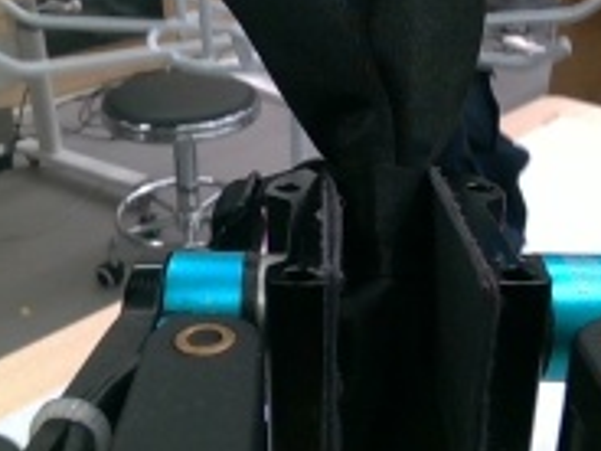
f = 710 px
What distance separates pixel (83,233) from the camera? Round it. Reply in plain English.
1.77 metres from the camera.
Along the viewing direction, how far away is pixel (324,132)? Round it. Reply in plain English.
Roughly 0.09 metres.
Estimate the camera's range to pixel (566,344). Round it. Reply in plain English.
0.07 metres or so.
